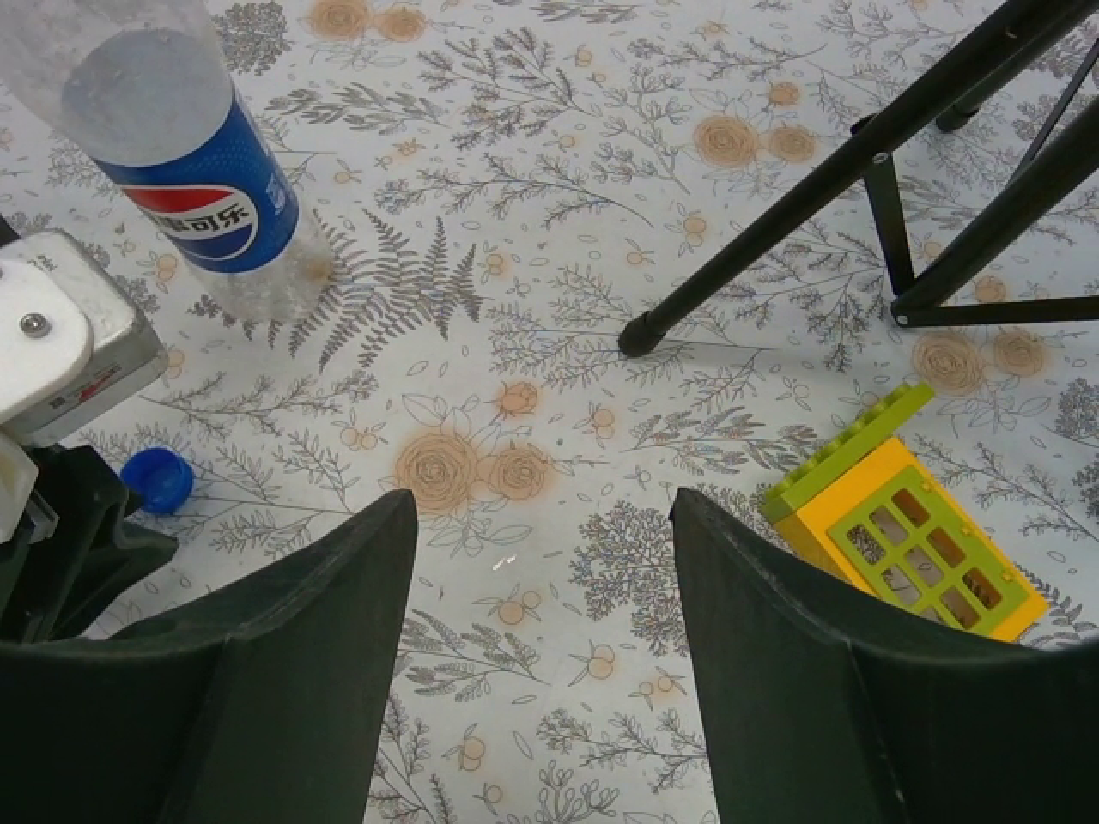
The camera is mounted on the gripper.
- Scanning the photo from top to bottom, do you reach the blue bottle cap at (155, 472) after the Pepsi bottle at (127, 76)?
= yes
- With 12 o'clock as straight ahead, which is closer to the direction of the yellow-green block at (883, 419) for a viewer at the camera looking where it looks: 9 o'clock or 3 o'clock?
= 3 o'clock
- If this photo were mirrored by mistake, on which side of the blue bottle cap at (155, 472) would the yellow-green block at (883, 419) appear, left or right?
= left
- Turn the image upside down: which of the Pepsi bottle at (127, 76) or the blue bottle cap at (155, 472) would now appear lower?
= the Pepsi bottle
